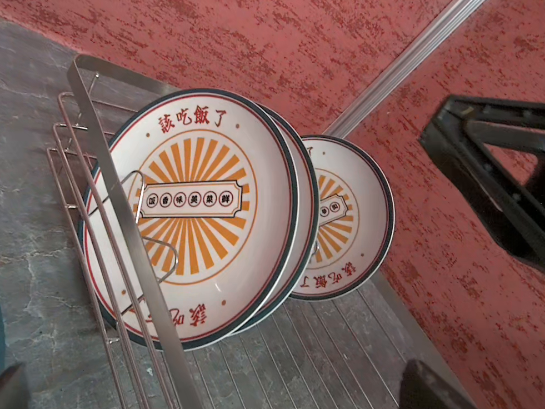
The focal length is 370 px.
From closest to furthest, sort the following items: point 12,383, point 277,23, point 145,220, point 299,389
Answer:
point 12,383 → point 145,220 → point 299,389 → point 277,23

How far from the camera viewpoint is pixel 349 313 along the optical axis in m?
0.59

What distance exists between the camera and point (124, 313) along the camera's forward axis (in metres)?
0.26

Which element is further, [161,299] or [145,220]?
[145,220]

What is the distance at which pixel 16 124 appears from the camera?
1.081ft

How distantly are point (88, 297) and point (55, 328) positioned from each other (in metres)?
0.04

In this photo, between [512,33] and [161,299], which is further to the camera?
[512,33]

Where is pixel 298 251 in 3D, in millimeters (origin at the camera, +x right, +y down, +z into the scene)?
(16, 30, 274)

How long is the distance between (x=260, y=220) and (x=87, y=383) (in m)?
0.16

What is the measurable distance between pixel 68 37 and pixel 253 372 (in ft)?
1.58

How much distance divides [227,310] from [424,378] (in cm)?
16.8

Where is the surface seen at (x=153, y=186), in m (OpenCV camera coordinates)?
(-0.098, -0.014, 0.294)

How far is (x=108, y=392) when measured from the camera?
25.7 centimetres

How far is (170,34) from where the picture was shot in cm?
56.3

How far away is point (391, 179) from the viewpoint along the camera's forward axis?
879 millimetres

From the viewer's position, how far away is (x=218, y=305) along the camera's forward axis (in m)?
0.25

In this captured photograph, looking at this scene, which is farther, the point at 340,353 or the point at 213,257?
the point at 340,353

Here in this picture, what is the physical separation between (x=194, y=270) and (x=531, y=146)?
0.706 feet

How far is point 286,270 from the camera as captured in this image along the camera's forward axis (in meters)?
0.27

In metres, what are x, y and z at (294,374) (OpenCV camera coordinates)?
(0.019, 0.164, 0.415)

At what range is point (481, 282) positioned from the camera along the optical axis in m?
0.76

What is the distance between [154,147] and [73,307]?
132 millimetres

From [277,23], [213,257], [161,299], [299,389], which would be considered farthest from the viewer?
[277,23]
